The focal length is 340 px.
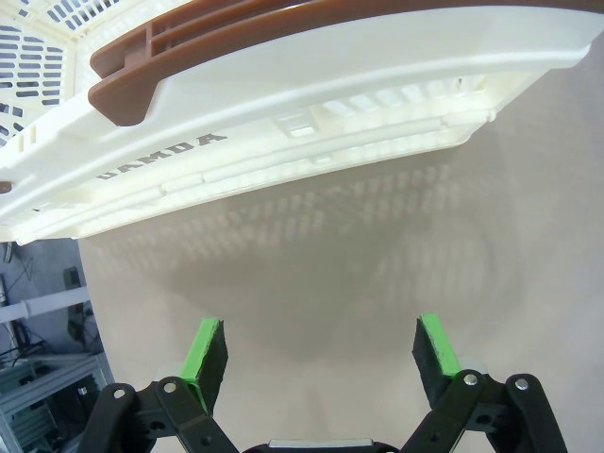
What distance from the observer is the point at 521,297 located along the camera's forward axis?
23.3 cm

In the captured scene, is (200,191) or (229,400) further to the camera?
(229,400)

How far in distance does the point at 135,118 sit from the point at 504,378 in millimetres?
308

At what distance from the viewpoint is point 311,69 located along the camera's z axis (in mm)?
82

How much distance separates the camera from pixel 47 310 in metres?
0.962

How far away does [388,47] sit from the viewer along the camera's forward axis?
0.074 m

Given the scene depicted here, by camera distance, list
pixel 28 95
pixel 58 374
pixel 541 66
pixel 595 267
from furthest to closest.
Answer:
pixel 58 374 > pixel 28 95 > pixel 595 267 > pixel 541 66

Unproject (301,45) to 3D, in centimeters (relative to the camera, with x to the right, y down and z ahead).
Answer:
(0.0, -4.2, 7.0)

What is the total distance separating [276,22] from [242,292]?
0.775 feet

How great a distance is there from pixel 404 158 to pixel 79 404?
145.5 cm

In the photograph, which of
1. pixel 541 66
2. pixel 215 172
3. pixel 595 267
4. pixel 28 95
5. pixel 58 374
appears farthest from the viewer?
pixel 58 374

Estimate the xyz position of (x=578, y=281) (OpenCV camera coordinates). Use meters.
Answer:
(0.237, 0.042, 0.222)

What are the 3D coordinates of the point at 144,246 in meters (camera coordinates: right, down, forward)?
(-0.142, 0.013, 0.289)

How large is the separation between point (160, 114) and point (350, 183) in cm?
18.5

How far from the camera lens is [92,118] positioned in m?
0.078

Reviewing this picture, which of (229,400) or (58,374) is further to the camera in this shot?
(58,374)

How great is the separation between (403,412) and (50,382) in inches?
48.50

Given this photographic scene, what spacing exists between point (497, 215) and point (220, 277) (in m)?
0.229

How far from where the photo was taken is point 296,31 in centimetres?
6.3

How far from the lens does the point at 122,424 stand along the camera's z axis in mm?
74

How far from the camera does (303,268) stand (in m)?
0.264

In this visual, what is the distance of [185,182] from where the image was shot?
0.604 ft

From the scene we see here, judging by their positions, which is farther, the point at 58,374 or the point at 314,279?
the point at 58,374
